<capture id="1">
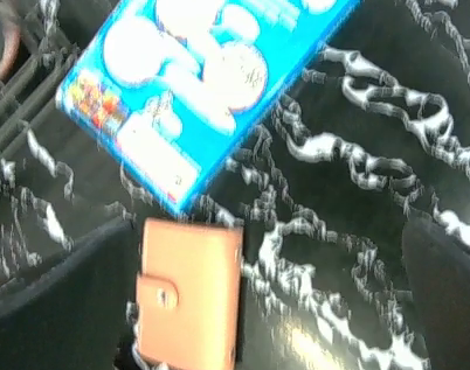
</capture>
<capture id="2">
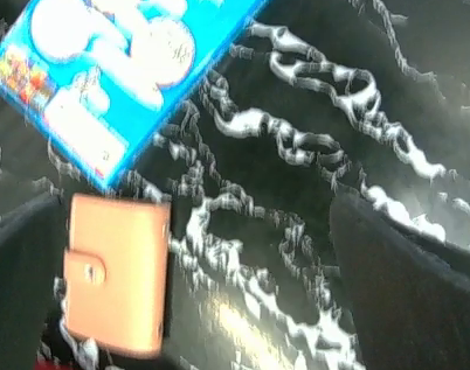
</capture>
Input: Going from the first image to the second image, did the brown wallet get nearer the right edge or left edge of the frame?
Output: left edge
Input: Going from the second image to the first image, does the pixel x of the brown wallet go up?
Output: yes
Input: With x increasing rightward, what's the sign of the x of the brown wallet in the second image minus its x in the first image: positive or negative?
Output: negative
